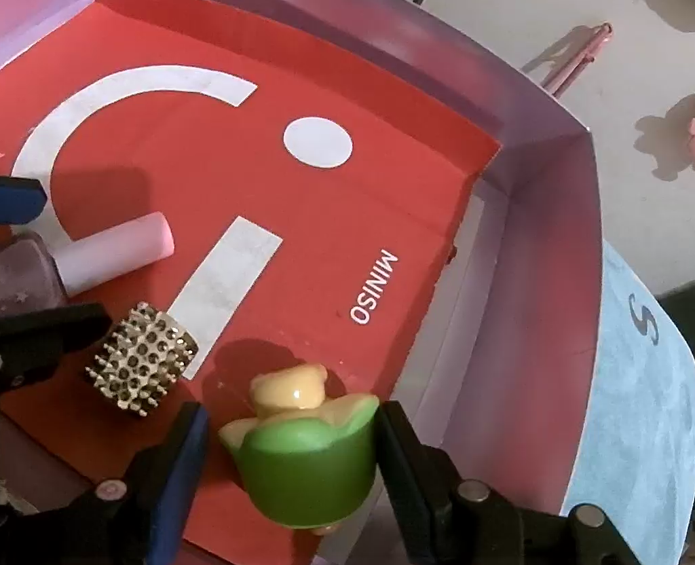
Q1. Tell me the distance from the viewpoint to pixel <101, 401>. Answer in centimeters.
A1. Depth: 11.4 centimeters.

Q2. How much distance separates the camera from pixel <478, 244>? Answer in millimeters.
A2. That's 198 millimeters.

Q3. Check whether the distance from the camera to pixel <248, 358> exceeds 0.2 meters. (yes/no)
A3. No.

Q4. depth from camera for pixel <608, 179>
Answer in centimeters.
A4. Roughly 97.5 centimeters from the viewpoint.

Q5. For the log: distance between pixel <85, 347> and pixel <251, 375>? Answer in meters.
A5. Best guess: 0.056 meters.

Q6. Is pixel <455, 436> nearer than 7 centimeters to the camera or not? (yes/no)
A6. No.

